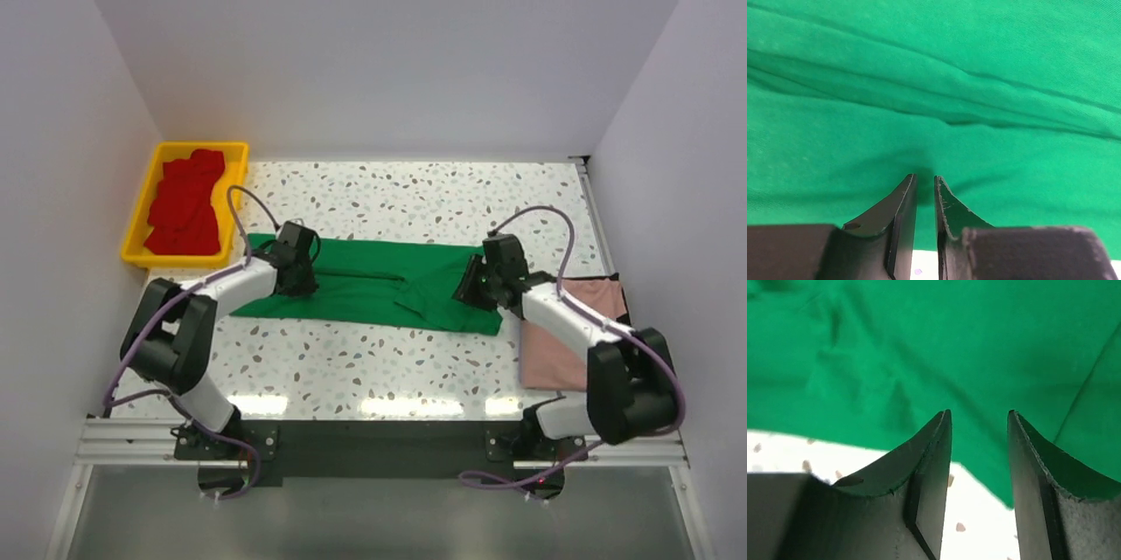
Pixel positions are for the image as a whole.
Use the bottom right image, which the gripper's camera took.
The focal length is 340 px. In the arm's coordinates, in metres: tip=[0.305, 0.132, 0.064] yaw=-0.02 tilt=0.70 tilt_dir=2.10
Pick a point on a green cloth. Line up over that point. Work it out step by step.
Green cloth: pixel (957, 280)
Where the gripper would land: (1010, 391)
Gap right in the picture ≈ -0.029 m
Gap up in the picture ≈ 0.058 m
Picture right, in the arm's axes = (cos(yaw), sin(yaw)) = (cos(-0.02), sin(-0.02)) = (1.000, -0.020)
Picture up, in the arm's axes = (-sin(yaw), cos(yaw)) = (0.020, 1.000)
Move = gap right · picture right + gap up · picture up = -0.029 · (1.000, -0.020) + 0.058 · (0.020, 1.000) = (-0.028, 0.059) m
New position = tip + move = (0.305, 0.132) + (-0.028, 0.059) = (0.277, 0.191) m
Distance to move = √((-0.028)² + 0.059²) = 0.065 m
Lined up before the move (within 0.02 m)? 0.065 ≥ 0.02, so no
